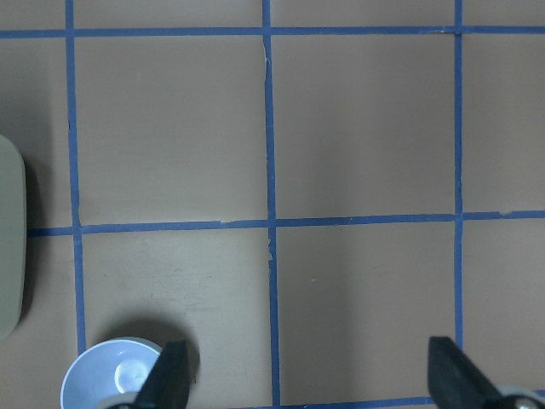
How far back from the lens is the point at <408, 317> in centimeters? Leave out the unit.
51.1
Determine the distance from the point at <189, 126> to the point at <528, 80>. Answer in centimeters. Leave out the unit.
44.0
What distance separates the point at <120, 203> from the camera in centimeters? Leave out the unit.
49.1
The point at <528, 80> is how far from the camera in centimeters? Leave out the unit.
51.1
